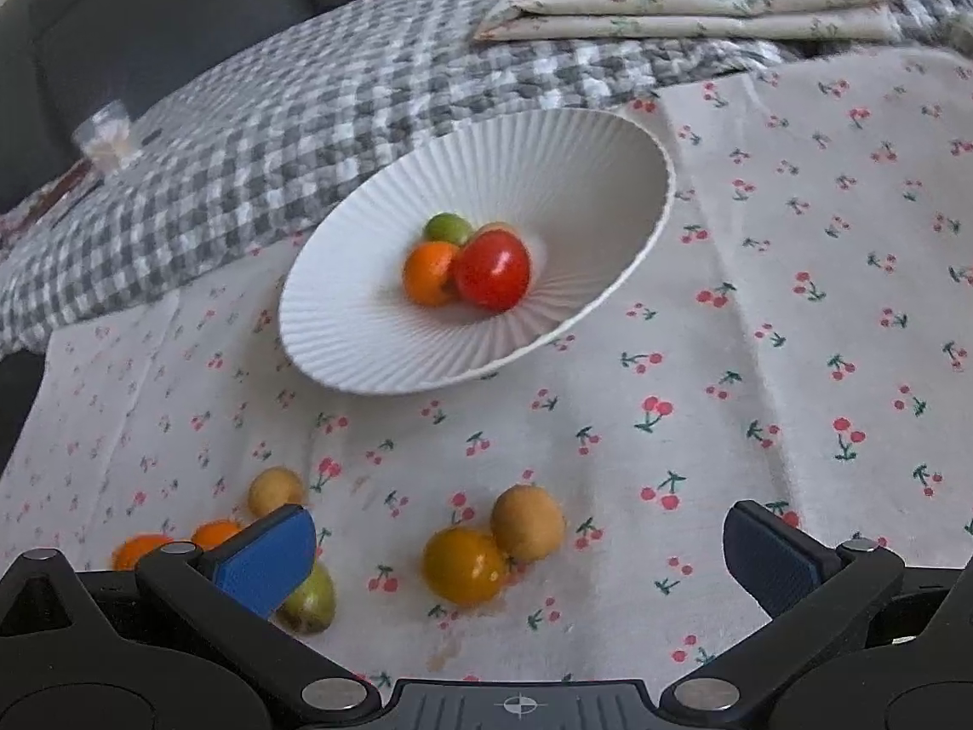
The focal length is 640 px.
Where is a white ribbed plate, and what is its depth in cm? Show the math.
Location: (585, 183)
Edges: (287, 352), (661, 146)
Apparent span = sqrt((661 - 287)**2 + (352 - 146)**2) = 427 px
Real span ~ 21.3 cm
Depth = focal length * real span / apparent span = 640 * 21.3 / 427 = 31.9 cm
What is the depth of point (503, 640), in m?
0.21
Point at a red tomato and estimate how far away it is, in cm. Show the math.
Location: (489, 272)
Edges: (476, 304), (511, 233)
Apparent span = sqrt((511 - 476)**2 + (304 - 233)**2) = 79 px
Real span ~ 3.8 cm
Depth = focal length * real span / apparent span = 640 * 3.8 / 79 = 30.8 cm
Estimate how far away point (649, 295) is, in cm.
29.8
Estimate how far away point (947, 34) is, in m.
0.31
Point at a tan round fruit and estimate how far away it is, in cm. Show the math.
Location: (528, 518)
Edges: (507, 490), (547, 556)
Apparent span = sqrt((547 - 507)**2 + (556 - 490)**2) = 77 px
Real span ~ 2.8 cm
Depth = focal length * real span / apparent span = 640 * 2.8 / 77 = 23.3 cm
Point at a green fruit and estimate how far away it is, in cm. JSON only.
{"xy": [310, 610], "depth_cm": 22.9}
